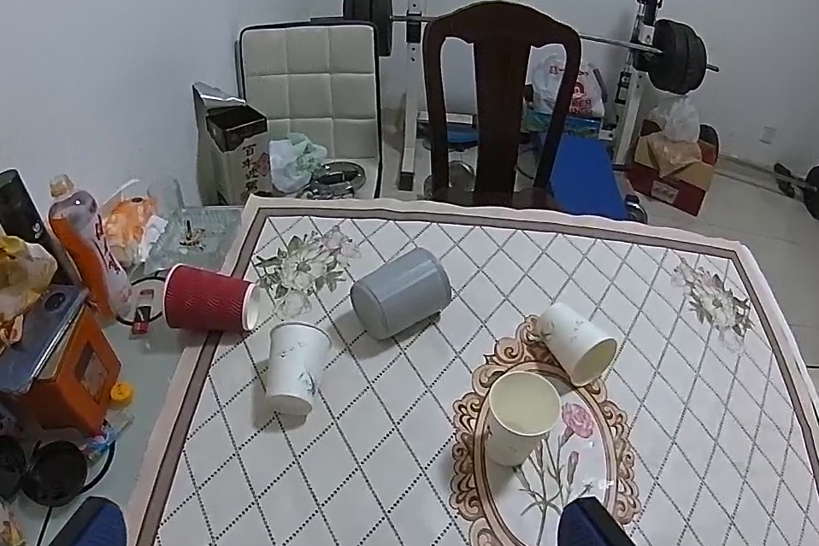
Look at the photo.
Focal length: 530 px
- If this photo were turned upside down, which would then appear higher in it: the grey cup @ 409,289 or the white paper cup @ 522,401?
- The white paper cup
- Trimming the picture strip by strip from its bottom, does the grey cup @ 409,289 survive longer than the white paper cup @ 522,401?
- Yes
